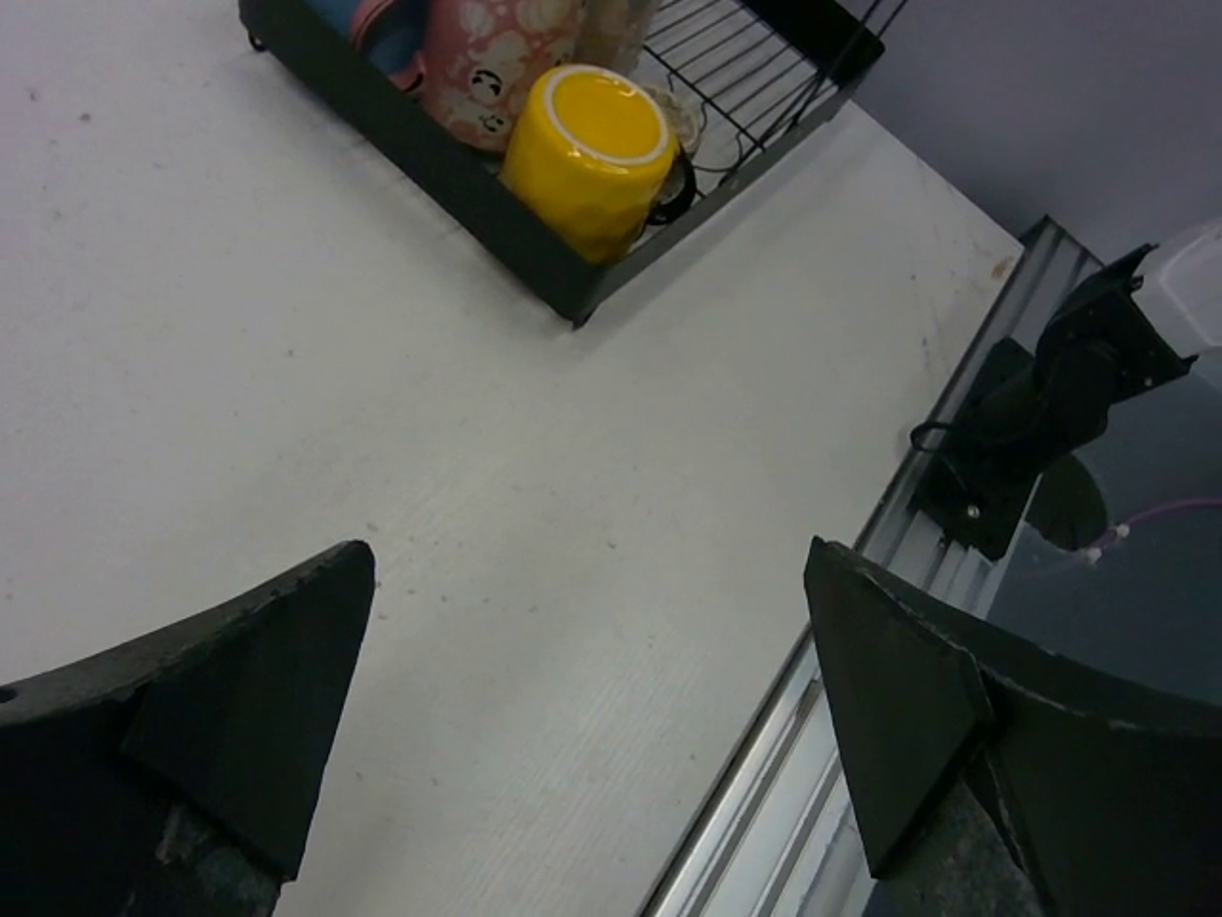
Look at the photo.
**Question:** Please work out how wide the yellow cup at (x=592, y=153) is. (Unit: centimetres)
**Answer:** 7.9cm

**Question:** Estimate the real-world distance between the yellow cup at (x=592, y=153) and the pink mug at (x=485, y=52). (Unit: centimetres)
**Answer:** 9.5cm

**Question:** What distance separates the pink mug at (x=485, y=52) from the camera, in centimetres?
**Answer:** 40.2cm

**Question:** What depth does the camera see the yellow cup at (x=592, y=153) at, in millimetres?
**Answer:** 372mm

